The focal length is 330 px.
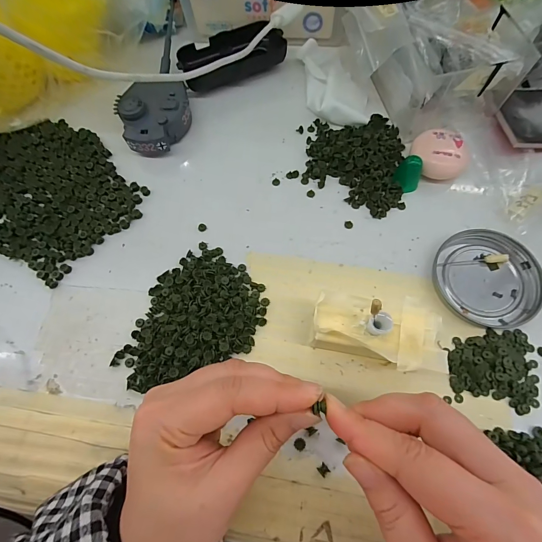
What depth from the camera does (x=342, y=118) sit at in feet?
1.04

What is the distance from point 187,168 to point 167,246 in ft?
0.28

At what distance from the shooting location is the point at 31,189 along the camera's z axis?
1.012 ft

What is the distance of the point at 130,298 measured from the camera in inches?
10.54

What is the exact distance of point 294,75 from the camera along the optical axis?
1.155 ft

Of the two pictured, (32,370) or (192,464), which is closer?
(192,464)

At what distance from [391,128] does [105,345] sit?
0.32 m

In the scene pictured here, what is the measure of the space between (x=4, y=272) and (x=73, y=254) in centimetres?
6.2

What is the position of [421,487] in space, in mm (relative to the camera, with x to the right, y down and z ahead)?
(60, 86, 131)

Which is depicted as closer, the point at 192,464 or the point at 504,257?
the point at 192,464

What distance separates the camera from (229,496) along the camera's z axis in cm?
15.5

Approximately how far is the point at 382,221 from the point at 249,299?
5.25 inches

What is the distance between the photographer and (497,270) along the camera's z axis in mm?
267

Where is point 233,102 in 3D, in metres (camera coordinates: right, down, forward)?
(-0.039, -0.177, 0.347)

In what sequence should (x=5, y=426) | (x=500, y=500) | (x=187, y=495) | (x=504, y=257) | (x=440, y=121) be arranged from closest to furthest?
(x=500, y=500) < (x=187, y=495) < (x=5, y=426) < (x=504, y=257) < (x=440, y=121)

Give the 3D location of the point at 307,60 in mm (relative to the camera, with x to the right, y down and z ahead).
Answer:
(38, -221, 349)

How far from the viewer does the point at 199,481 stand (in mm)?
151

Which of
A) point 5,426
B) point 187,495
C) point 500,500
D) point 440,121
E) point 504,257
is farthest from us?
point 440,121

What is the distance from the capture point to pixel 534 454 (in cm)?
21.3

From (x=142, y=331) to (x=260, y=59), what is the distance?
0.999 feet

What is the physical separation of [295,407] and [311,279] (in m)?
0.13

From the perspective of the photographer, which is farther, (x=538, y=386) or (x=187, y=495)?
(x=538, y=386)

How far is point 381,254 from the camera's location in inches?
10.87
